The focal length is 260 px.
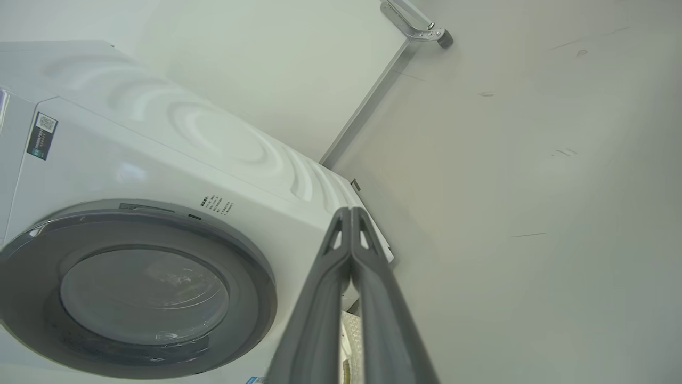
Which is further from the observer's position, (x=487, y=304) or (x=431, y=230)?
(x=431, y=230)

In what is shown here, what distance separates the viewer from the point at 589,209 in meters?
0.375

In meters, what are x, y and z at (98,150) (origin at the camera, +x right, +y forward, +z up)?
(-0.339, 0.355, 0.087)

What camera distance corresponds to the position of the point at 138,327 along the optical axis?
1.875ft

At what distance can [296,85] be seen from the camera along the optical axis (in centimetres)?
93.2

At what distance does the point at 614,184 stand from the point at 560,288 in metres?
0.169

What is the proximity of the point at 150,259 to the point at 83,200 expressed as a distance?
15.9 cm

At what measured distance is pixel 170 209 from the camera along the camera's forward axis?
0.425 meters

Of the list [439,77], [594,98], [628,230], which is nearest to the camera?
[628,230]

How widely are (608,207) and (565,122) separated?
18.1 cm

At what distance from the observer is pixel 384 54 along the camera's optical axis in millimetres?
945

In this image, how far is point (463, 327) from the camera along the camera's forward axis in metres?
0.451

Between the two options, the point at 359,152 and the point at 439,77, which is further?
the point at 359,152

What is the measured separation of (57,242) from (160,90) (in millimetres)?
353

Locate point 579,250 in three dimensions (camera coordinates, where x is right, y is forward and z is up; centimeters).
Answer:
(34.3, 36.5, -5.5)

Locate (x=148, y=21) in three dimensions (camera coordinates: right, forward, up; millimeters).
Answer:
(-577, 753, 573)

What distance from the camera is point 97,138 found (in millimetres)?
347

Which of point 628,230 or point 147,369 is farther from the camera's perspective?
point 147,369

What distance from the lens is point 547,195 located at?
42.9cm

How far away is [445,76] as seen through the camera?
30.90 inches

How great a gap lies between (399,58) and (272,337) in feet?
3.622

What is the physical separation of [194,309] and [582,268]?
2.428ft

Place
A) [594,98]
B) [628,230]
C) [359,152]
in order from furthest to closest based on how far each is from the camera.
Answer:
[359,152] → [594,98] → [628,230]
